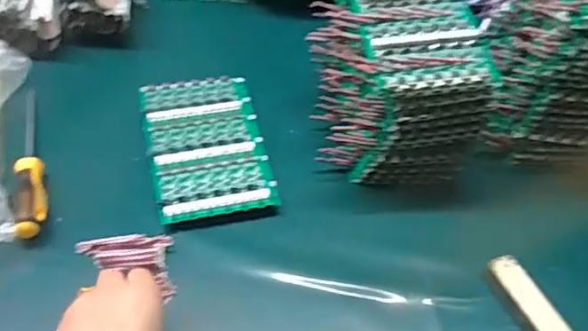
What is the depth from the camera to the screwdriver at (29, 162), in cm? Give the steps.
Edge pixels: (28, 89), (31, 241)
Actual size across the line of sight: about 14.6 cm
Apparent size = sqrt((31 - 28)^2 + (241 - 89)^2) = 152 px
Focal length: about 590 px
Depth = focal length * actual size / apparent size = 590 * 14.6 / 152 = 56.7 cm
